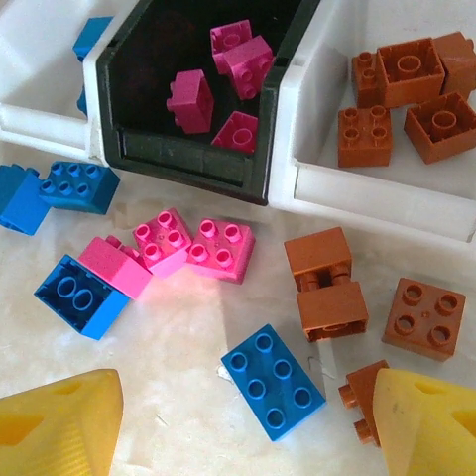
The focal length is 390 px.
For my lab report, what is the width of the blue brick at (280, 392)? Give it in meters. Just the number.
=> 0.03
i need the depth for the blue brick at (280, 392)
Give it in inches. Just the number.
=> 7
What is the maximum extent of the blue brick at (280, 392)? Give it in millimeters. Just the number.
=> 47
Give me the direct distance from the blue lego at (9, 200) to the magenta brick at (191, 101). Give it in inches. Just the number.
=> 6
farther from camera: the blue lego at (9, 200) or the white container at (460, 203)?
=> blue lego
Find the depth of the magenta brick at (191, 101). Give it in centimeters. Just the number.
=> 27
